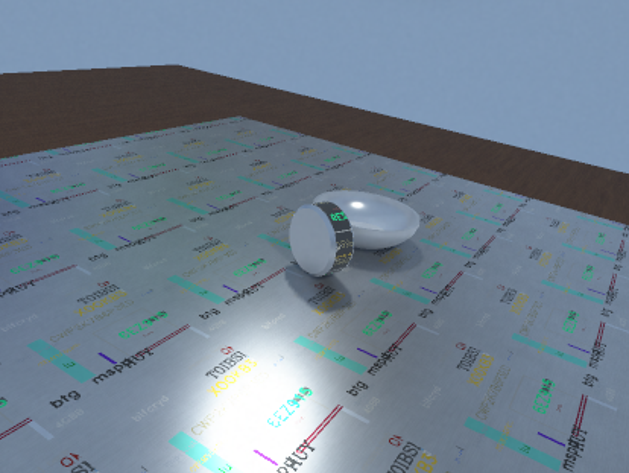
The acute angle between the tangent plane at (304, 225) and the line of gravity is 0°.
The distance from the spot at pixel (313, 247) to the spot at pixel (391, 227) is 20.4 centimeters.
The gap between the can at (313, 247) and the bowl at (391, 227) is 3.6 centimeters.
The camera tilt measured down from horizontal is 24°.
